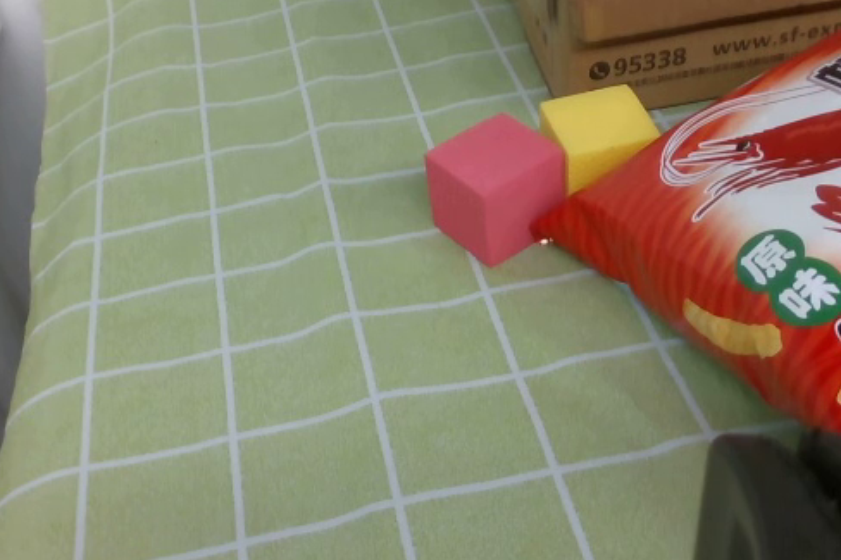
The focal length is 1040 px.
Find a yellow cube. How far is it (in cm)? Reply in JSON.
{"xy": [598, 133], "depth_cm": 38.8}
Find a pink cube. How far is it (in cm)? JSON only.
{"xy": [492, 181], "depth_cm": 37.5}
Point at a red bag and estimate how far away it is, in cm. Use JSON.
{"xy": [793, 216], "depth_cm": 30.1}
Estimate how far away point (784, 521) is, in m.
0.09
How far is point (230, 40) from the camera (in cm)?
55.4
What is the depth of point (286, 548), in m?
0.31
